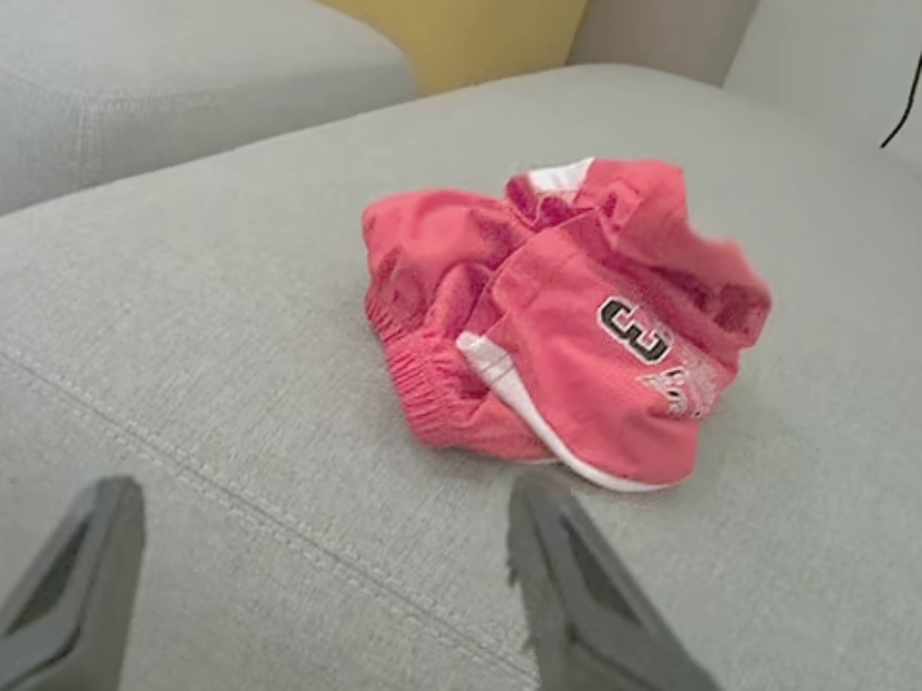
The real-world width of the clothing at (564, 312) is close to 17.6 cm.
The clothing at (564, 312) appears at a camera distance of 37.8 cm.
